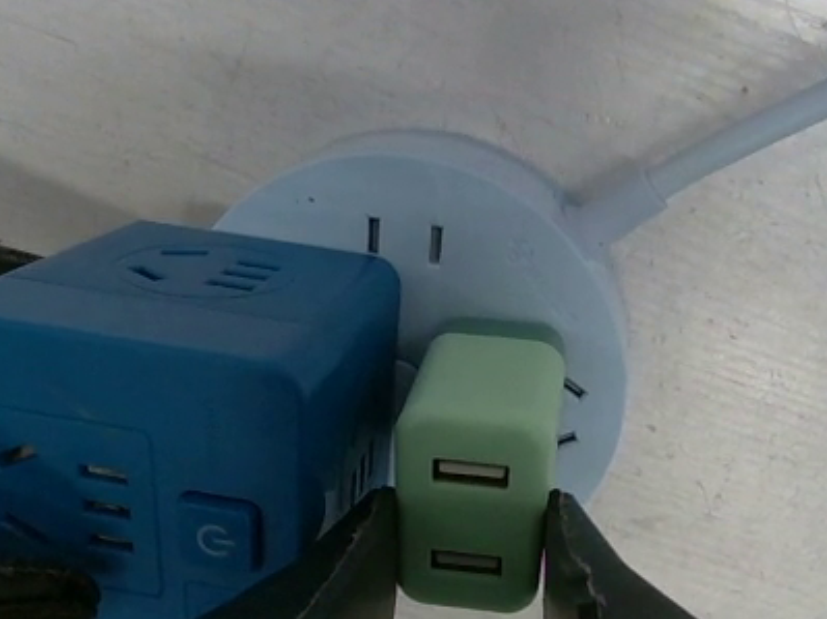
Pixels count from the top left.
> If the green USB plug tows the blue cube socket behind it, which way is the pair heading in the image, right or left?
Right
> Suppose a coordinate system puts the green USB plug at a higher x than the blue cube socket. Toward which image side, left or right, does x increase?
Right
